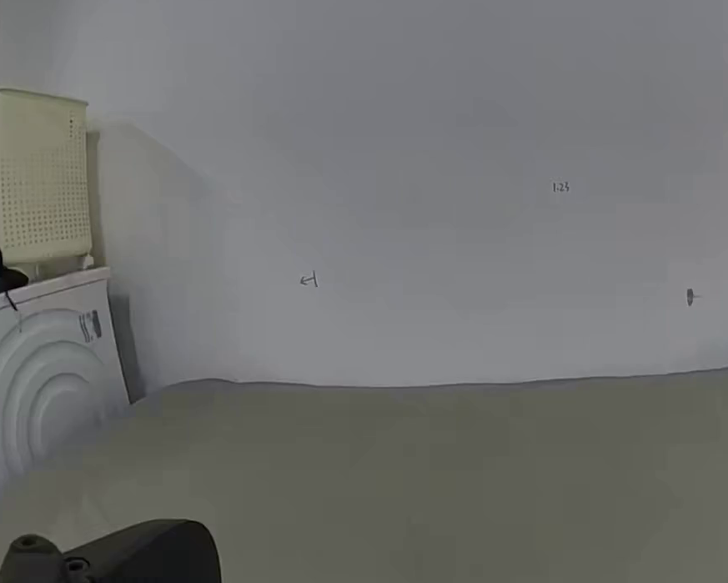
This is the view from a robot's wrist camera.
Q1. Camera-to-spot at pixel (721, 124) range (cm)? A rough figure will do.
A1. 89

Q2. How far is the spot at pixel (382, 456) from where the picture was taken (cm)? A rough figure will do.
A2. 77

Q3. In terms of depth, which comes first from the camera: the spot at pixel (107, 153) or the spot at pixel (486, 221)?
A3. spot at pixel (486, 221)

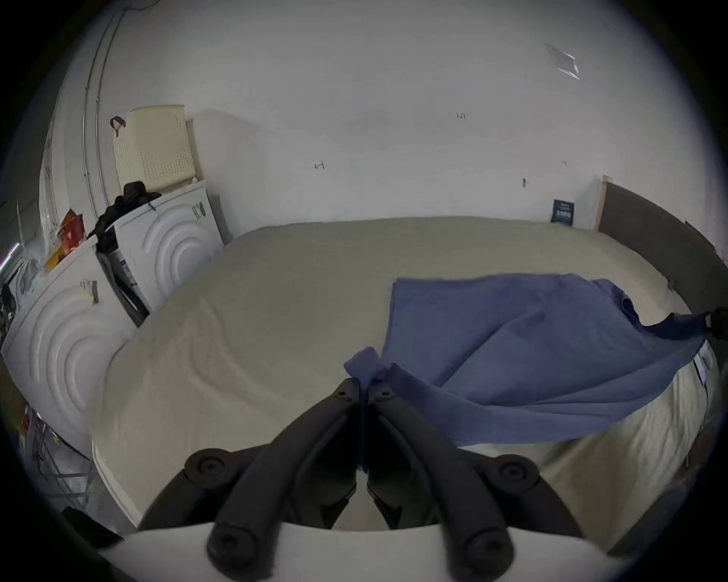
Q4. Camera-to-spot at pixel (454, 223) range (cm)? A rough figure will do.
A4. 76

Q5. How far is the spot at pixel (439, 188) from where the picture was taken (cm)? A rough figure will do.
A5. 85

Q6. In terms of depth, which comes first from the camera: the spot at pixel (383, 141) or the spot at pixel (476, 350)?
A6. spot at pixel (476, 350)

